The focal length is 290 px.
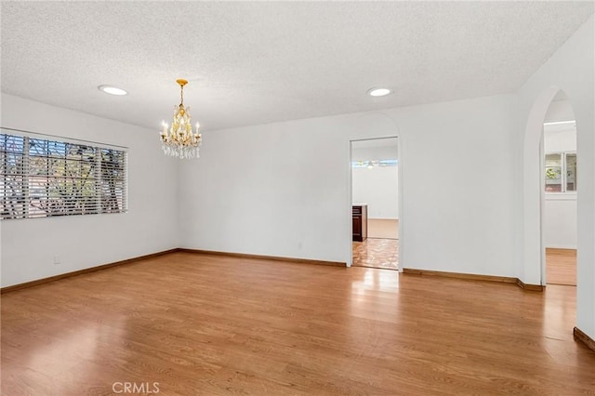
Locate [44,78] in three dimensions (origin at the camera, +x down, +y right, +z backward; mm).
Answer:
(-1322, -2803, -3174)

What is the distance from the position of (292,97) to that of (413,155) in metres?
2.01

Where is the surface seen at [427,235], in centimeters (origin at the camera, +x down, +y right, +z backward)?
(56, 193, -426)

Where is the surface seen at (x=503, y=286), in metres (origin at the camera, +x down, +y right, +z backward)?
(1.13, 2.62, -3.65)

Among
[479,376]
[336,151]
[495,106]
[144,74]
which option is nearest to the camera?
[479,376]

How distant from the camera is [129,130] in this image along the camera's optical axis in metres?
5.22

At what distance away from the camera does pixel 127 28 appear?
224 centimetres

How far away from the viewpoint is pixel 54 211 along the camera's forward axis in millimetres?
4168

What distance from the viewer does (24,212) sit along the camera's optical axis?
3.84 meters

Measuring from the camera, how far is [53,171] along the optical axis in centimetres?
418

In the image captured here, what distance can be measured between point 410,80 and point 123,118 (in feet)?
14.9

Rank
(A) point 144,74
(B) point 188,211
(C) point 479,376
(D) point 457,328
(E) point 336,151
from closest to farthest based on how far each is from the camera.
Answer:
(C) point 479,376 → (D) point 457,328 → (A) point 144,74 → (E) point 336,151 → (B) point 188,211

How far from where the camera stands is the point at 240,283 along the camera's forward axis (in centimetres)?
392

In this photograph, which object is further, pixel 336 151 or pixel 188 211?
pixel 188 211

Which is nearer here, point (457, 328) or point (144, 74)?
point (457, 328)

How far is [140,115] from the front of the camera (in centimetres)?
469

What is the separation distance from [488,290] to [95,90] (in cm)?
544

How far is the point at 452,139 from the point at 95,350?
15.3ft

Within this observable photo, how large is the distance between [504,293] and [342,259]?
7.25ft

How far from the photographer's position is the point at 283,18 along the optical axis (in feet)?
7.01

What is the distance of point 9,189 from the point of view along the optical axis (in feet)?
12.1

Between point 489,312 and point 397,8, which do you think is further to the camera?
point 489,312

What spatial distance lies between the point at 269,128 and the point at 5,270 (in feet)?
13.9
